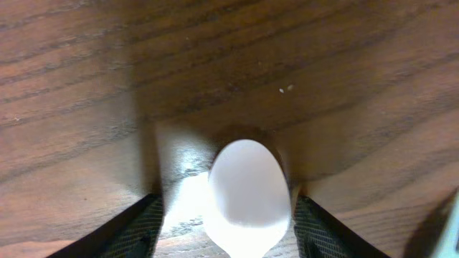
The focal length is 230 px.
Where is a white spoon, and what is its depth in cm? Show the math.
Pixel: (247, 214)
Endpoints: (209, 198), (289, 198)
Span in pixels = 289 - 209 = 80 px
Physical span ~ 3.0 cm
Depth = focal length * physical span / span in pixels = 230 * 3.0 / 80 = 8.6 cm
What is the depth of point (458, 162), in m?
0.087
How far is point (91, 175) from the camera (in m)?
0.091
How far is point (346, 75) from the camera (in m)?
0.075
